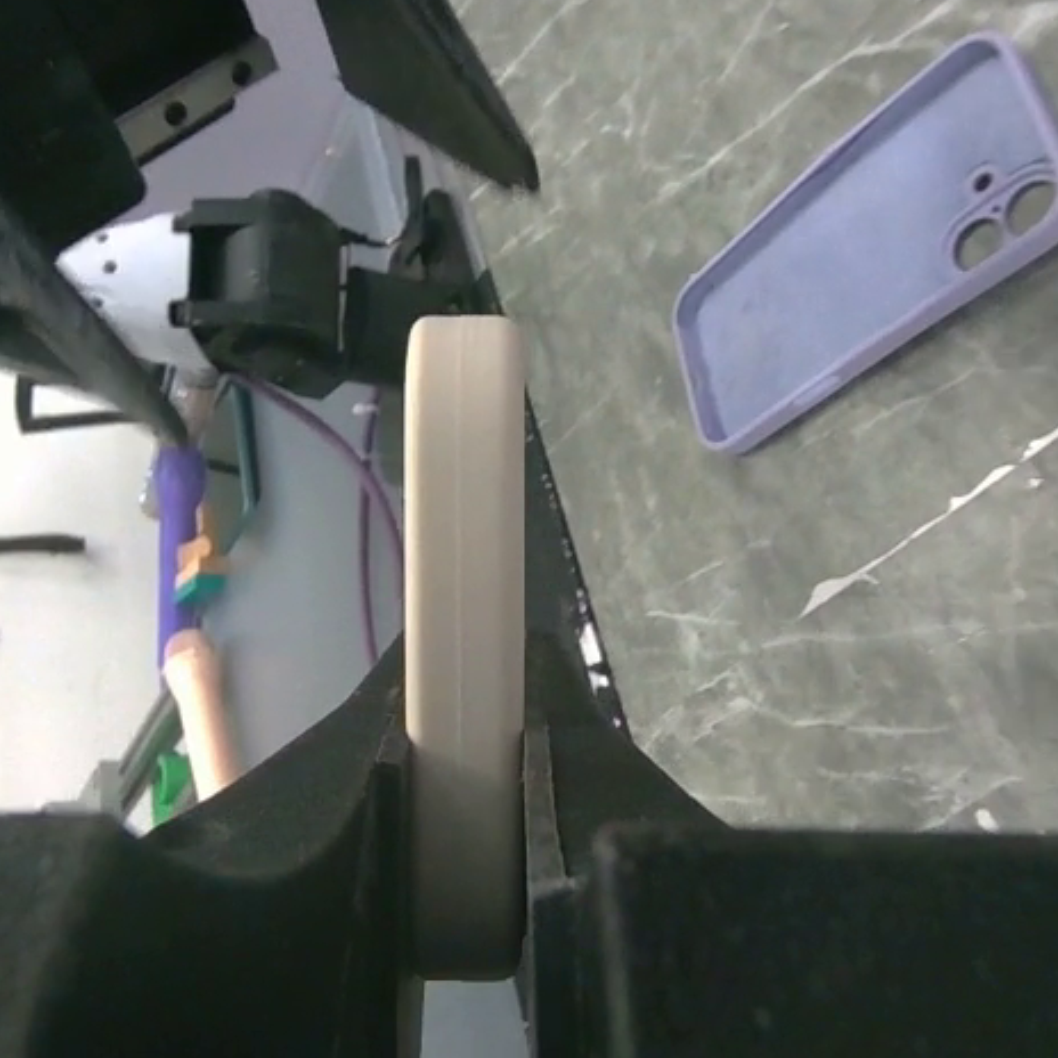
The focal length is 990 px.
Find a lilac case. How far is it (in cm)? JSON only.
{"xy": [945, 197], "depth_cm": 30.7}
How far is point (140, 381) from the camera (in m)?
0.184
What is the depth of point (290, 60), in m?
0.715
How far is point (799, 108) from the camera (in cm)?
36.7
